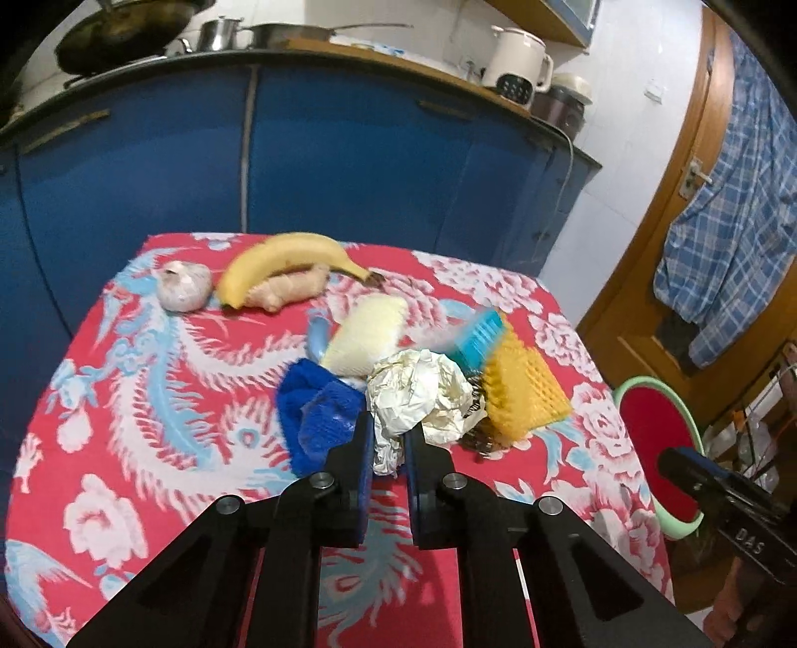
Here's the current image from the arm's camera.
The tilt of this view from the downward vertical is 50 deg.
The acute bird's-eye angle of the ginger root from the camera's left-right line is 48 deg.
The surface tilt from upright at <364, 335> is 69 deg.
